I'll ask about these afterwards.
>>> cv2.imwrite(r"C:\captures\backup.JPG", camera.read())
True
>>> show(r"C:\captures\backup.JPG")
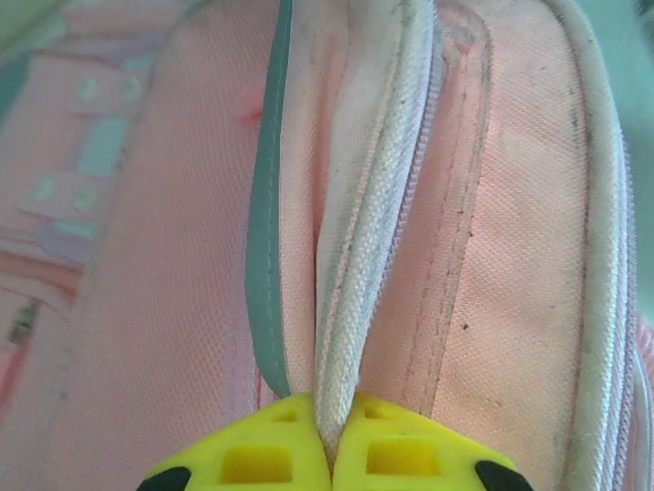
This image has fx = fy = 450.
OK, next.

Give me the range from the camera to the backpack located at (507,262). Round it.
4in.
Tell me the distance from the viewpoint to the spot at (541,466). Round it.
3in.
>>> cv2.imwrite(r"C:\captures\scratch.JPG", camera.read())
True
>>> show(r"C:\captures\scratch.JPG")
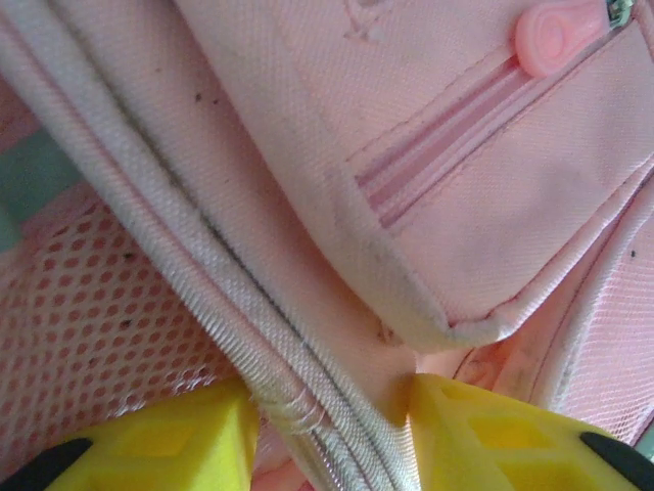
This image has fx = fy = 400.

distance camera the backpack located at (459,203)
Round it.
3in.
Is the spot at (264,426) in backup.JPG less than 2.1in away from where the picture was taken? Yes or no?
No.
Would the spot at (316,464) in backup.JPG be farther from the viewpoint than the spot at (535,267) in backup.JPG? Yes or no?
No.
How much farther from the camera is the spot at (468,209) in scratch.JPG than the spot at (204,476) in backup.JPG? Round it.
1in.
